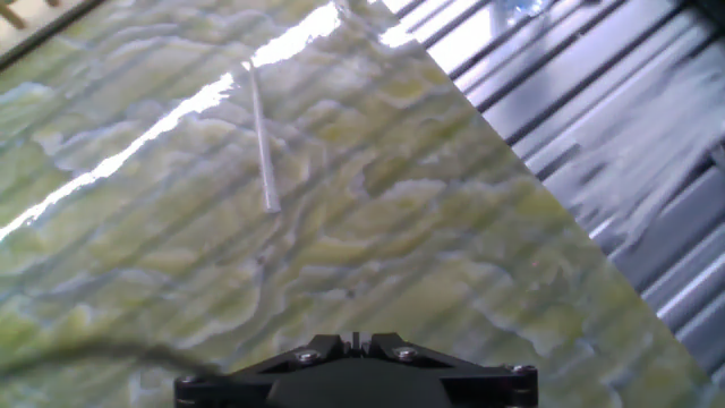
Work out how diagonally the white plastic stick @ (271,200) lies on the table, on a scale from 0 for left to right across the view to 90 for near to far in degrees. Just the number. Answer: 78
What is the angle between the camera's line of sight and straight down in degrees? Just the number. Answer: 14
